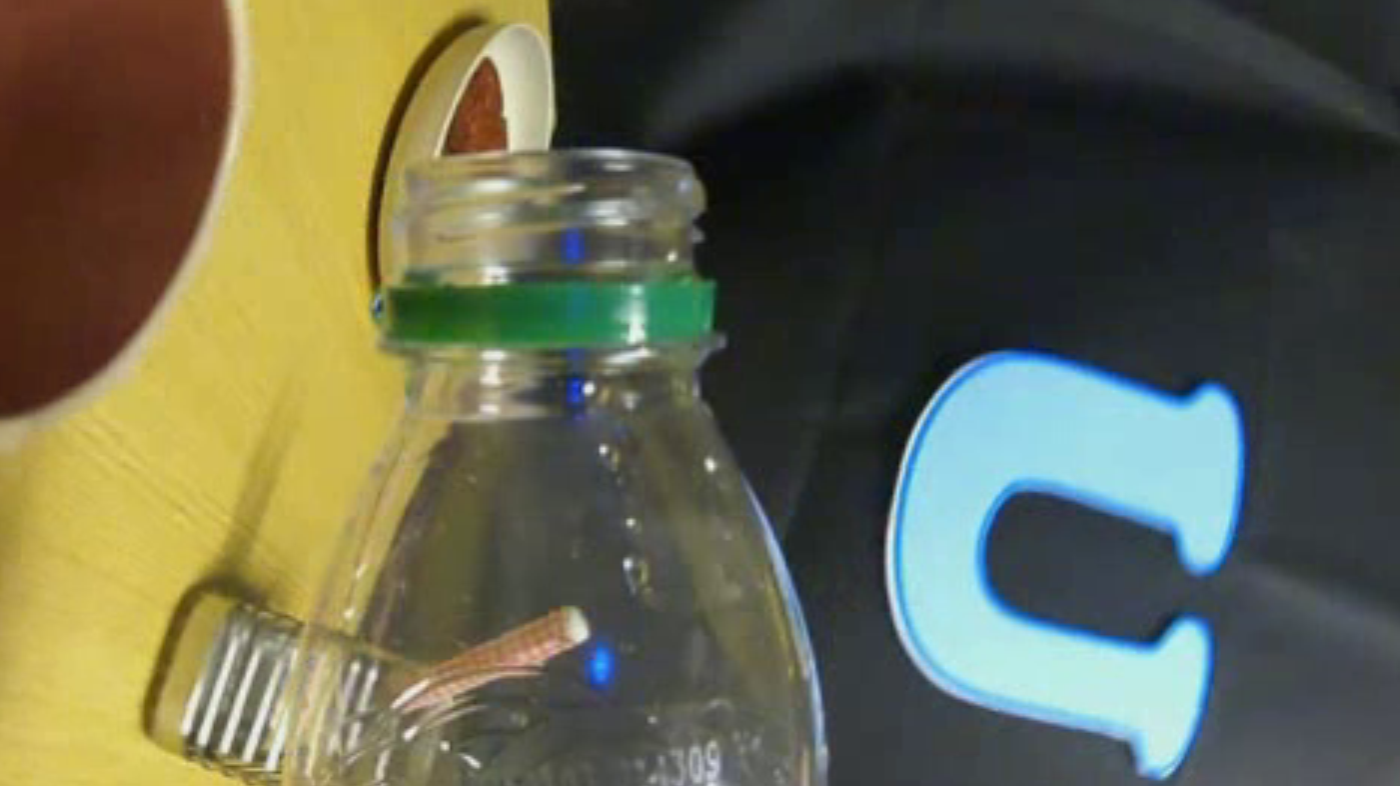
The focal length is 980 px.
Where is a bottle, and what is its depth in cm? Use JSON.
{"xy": [556, 757], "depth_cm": 8.8}
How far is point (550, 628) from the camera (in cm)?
8.8
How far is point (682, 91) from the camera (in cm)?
79.5
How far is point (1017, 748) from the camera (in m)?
0.62
